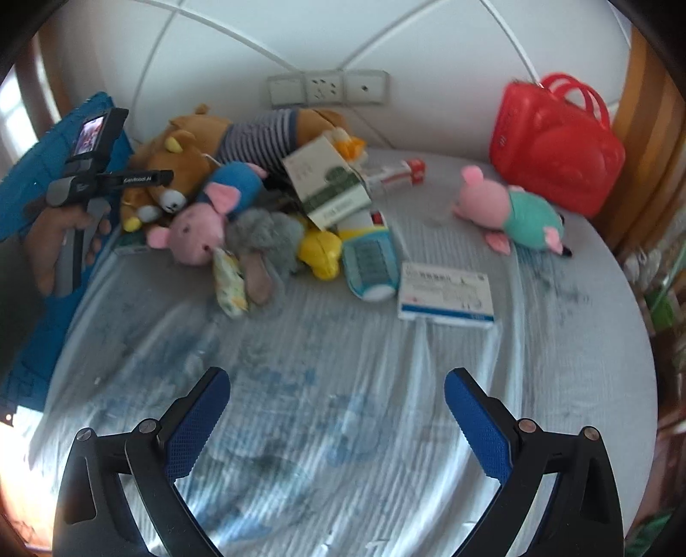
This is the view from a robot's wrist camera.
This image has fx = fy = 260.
The scene depth at the grey plush at 266,236 is 30.3 centimeters.
Taking depth into account, the grey plush at 266,236 and the spot at pixel 377,277 are 14.1 centimeters apart.
Measured from the camera, the yellow toy at 322,253 is 30.6 centimeters away.
The depth of the bear at 187,170 is 32.5 centimeters.
The photo places the spot at pixel 299,157 at a depth of 35.5 centimeters.
Along the camera's viewing axis, the bare grey cloth at 322,343 is 29.6 centimeters out.
The Euclidean distance from the green-and-white box at 330,189 to the bare grey cloth at 322,343 measures 18.5 centimeters.
From the viewpoint of this photo, the green-and-white box at 330,189 is 30.7 centimeters away.
